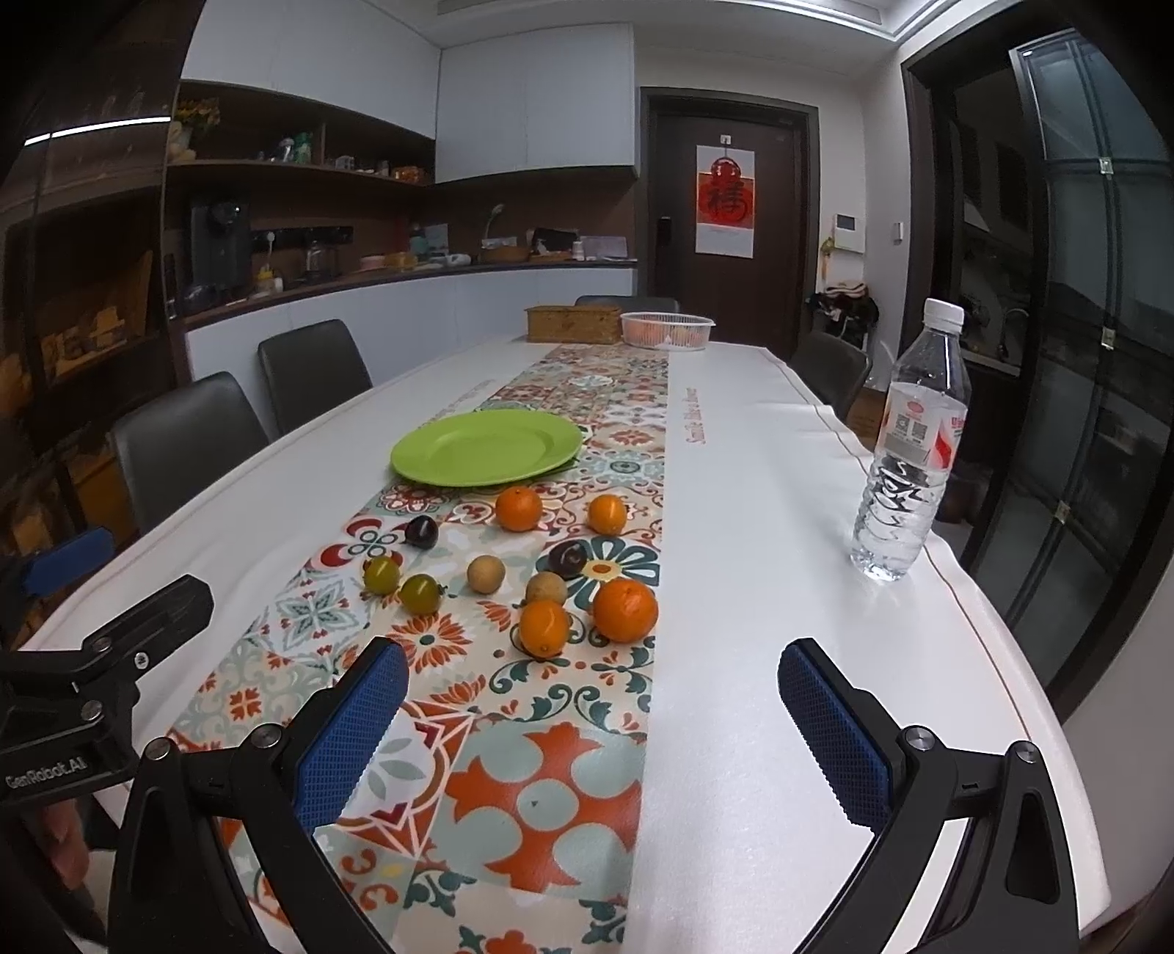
Straight-line distance, the woven box at (548, 323) to the orange at (625, 610): one hundred ten centimetres.
A gripper closing on the orange at (625, 610) needs an opening of about four centimetres.
The tiled floral runner appears at a camera distance of sixteen centimetres.
